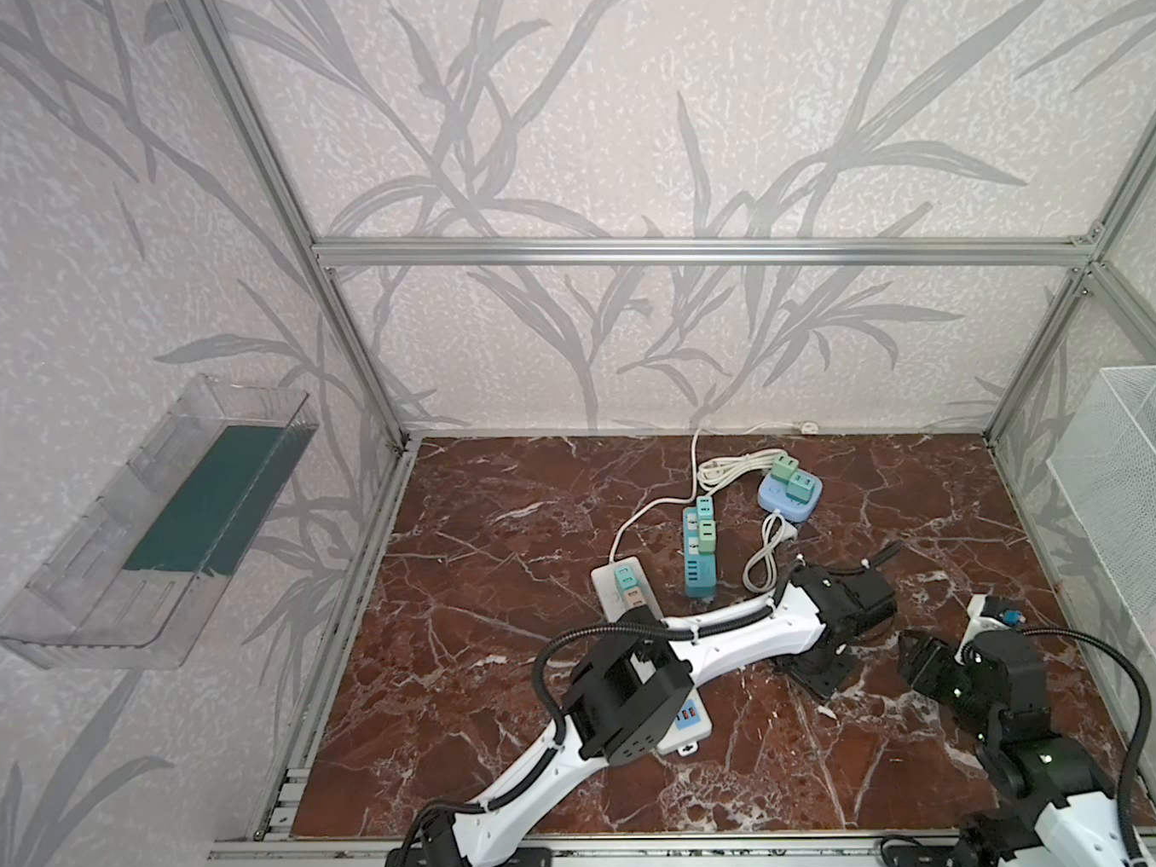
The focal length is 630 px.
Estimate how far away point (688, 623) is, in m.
0.599
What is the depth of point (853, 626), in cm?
68.6
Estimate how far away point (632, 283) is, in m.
1.039
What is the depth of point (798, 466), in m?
1.114
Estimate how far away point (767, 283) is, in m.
1.045
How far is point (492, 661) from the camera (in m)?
0.948
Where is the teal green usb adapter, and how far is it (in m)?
(800, 485), 1.075 m
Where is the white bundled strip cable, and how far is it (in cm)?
(713, 471), 115.4 cm
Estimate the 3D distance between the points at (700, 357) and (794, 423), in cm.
25.5
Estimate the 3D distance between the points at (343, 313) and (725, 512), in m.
0.729
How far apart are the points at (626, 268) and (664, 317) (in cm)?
11.0
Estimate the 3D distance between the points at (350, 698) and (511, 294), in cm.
67.4
